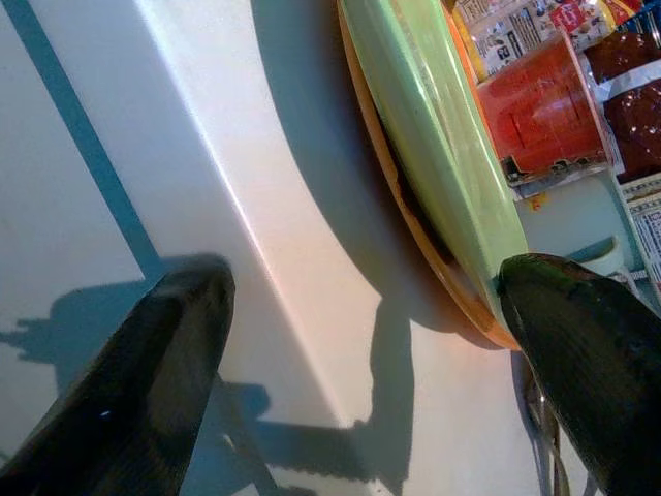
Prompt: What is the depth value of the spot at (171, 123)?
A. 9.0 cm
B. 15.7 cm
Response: A

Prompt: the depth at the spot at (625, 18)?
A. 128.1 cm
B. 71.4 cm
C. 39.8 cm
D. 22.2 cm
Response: C

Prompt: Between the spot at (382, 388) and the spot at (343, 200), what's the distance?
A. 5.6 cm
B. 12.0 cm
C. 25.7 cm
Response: A

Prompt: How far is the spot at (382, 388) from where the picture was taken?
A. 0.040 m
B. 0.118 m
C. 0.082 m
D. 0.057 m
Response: B

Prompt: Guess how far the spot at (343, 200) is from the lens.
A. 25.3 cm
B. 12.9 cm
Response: B

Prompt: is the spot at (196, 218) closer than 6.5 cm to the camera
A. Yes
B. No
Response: B

